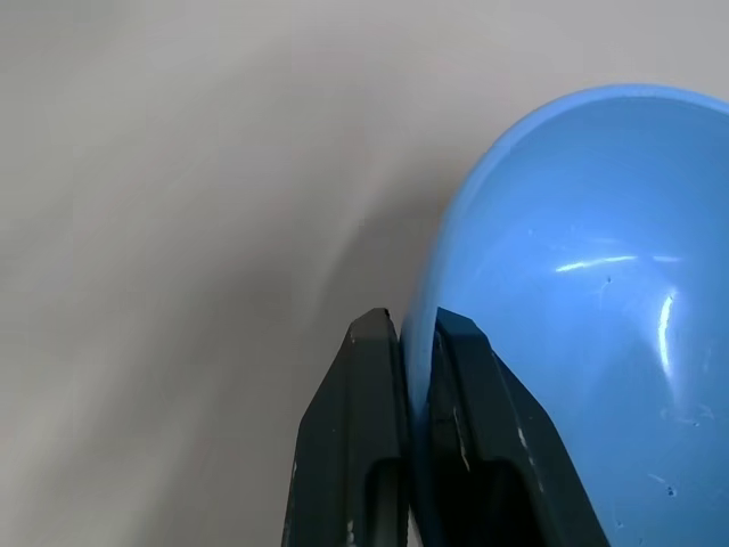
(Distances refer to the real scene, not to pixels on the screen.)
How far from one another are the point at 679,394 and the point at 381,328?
114mm

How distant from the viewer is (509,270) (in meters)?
0.126

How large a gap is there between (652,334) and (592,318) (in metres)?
0.022

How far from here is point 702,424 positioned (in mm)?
134

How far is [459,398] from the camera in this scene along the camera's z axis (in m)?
0.065

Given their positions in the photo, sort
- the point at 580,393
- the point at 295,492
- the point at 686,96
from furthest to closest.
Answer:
the point at 580,393 → the point at 686,96 → the point at 295,492

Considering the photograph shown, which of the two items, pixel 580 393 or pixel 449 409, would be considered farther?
pixel 580 393

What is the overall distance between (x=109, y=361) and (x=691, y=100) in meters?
0.162

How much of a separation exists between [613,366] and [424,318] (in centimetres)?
9.1

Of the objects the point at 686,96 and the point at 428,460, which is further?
the point at 686,96

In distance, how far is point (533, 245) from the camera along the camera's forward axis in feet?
0.416

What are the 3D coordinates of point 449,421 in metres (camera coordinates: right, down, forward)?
(0.013, 0.021, 0.065)

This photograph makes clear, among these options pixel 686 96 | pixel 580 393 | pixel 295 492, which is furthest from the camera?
pixel 580 393

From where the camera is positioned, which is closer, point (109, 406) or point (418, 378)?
point (418, 378)

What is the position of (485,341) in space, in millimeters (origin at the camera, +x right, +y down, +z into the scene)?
(20, 11, 72)

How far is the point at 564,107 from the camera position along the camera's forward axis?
8.4 cm

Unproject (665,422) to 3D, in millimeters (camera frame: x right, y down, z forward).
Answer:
(92, 45, 133)

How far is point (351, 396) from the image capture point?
0.064m

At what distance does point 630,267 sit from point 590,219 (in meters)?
0.022

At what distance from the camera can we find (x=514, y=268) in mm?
126

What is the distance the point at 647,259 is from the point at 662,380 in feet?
0.121

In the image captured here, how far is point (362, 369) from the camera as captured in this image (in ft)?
0.221

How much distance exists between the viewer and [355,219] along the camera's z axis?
0.165 m
